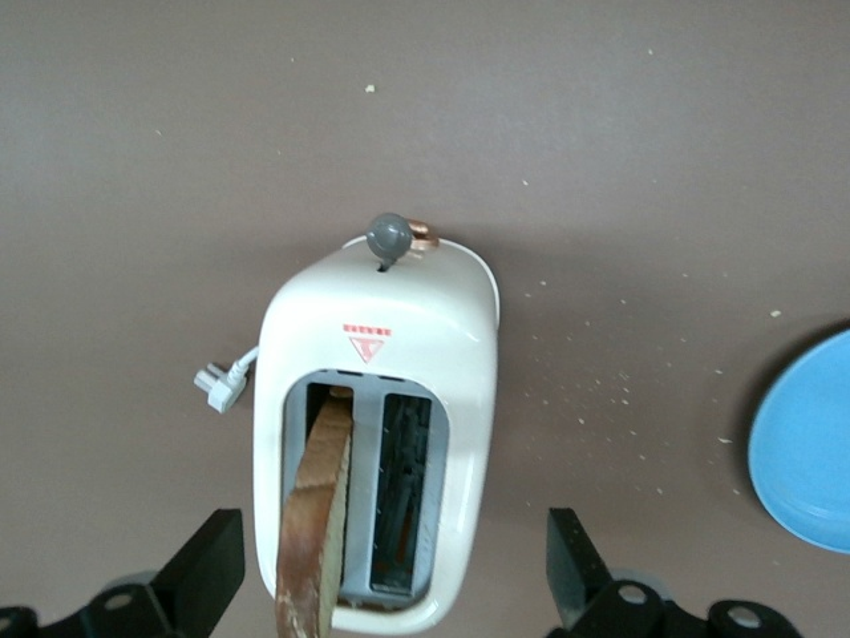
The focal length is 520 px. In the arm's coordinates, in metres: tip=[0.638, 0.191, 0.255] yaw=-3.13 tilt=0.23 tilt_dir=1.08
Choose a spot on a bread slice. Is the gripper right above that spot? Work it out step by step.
Bread slice: at (314, 511)
Where the gripper would land: (431, 390)
Error right in the picture ≈ -0.046 m
Error up in the picture ≈ -0.034 m
Picture right, in the arm's axes = (cos(yaw), sin(yaw)) = (cos(-3.13), sin(-3.13)) = (-1.000, -0.012)
Picture up, in the arm's axes = (-sin(yaw), cos(yaw)) = (0.012, -1.000)
Move = error right · picture right + error up · picture up = -0.046 · (-1.000, -0.012) + (-0.034) · (0.012, -1.000) = (0.046, 0.035) m
Goal = tip + move = (0.638, 0.191) + (0.046, 0.035) = (0.684, 0.226) m
Length of the move = √(0.046² + 0.035²) = 0.058 m
Lined up (within 0.02 m)? 0.058 ≥ 0.02, so no
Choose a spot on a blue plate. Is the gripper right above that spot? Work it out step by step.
Blue plate: at (801, 428)
Where the gripper would land: (431, 390)
Error right in the picture ≈ 0.277 m
Error up in the picture ≈ -0.095 m
Picture right, in the arm's axes = (cos(yaw), sin(yaw)) = (cos(-3.13), sin(-3.13)) = (-1.000, -0.012)
Picture up, in the arm's axes = (-sin(yaw), cos(yaw)) = (0.012, -1.000)
Move = error right · picture right + error up · picture up = 0.277 · (-1.000, -0.012) + (-0.095) · (0.012, -1.000) = (-0.278, 0.092) m
Goal = tip + move = (0.638, 0.191) + (-0.278, 0.092) = (0.360, 0.283) m
Length of the move = √((-0.278)² + 0.092²) = 0.293 m
Lined up (within 0.02 m)? 0.293 ≥ 0.02, so no
